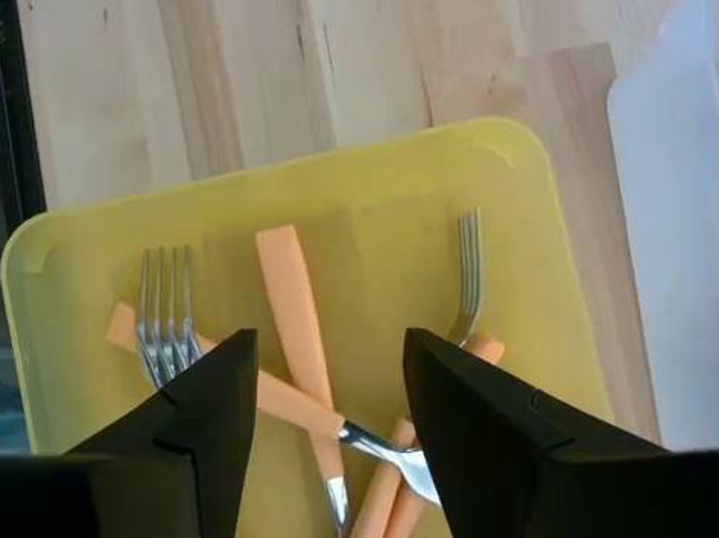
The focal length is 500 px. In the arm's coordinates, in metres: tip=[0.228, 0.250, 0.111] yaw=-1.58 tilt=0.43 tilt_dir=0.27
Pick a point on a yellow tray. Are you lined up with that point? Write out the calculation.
Yellow tray: pixel (374, 199)
Going straight down, the gripper lands at: (351, 325)
Error right in the picture ≈ 0.010 m
Error up in the picture ≈ 0.056 m
Picture right, in the arm's axes = (cos(yaw), sin(yaw)) = (cos(-1.58), sin(-1.58)) = (-0.009, -1.000)
Picture up, in the arm's axes = (-sin(yaw), cos(yaw)) = (1.000, -0.009)
Move = error right · picture right + error up · picture up = 0.010 · (-0.009, -1.000) + 0.056 · (1.000, -0.009) = (0.056, -0.011) m
Target = tip + move = (0.228, 0.250) + (0.056, -0.011) = (0.284, 0.239) m
Distance to move = √(0.056² + (-0.011)²) = 0.057 m
Lined up (within 0.02 m)? 0.057 ≥ 0.02, so no
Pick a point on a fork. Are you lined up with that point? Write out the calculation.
Fork: pixel (468, 225)
Going straight down, the gripper lands at: (351, 325)
Error right in the picture ≈ 0.052 m
Error up in the picture ≈ 0.043 m
Picture right, in the arm's axes = (cos(yaw), sin(yaw)) = (cos(-1.58), sin(-1.58)) = (-0.009, -1.000)
Picture up, in the arm's axes = (-sin(yaw), cos(yaw)) = (1.000, -0.009)
Move = error right · picture right + error up · picture up = 0.052 · (-0.009, -1.000) + 0.043 · (1.000, -0.009) = (0.043, -0.052) m
Target = tip + move = (0.228, 0.250) + (0.043, -0.052) = (0.271, 0.198) m
Distance to move = √(0.043² + (-0.052)²) = 0.067 m
Lined up (within 0.02 m)? 0.067 ≥ 0.02, so no
